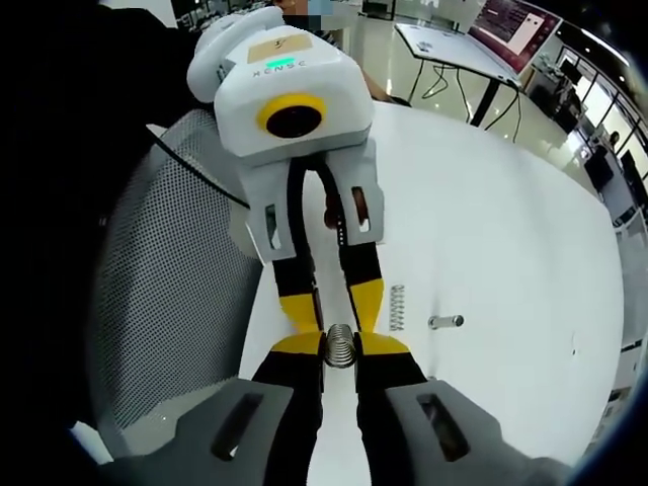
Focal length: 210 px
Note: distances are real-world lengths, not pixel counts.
(1) What's the distance between point 398,160 and point 186,231? Write numbers in words.
Solution: Thirty-one centimetres
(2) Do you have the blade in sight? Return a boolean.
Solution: False
(3) Pick the farther one: point 354,114 or the spring seen at 339,347.
Solution: The spring seen at 339,347
(4) Point 315,233 nearer to the lens than point 210,245? Return a boolean.
Solution: False
